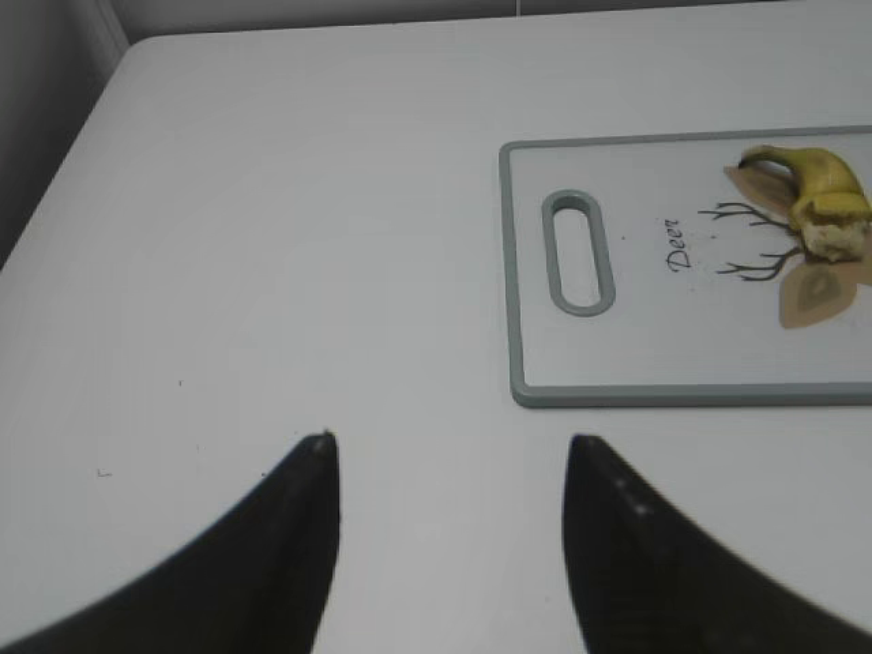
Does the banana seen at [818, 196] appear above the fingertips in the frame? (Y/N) Y
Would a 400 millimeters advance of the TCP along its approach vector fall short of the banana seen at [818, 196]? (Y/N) N
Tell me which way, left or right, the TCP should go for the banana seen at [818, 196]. right
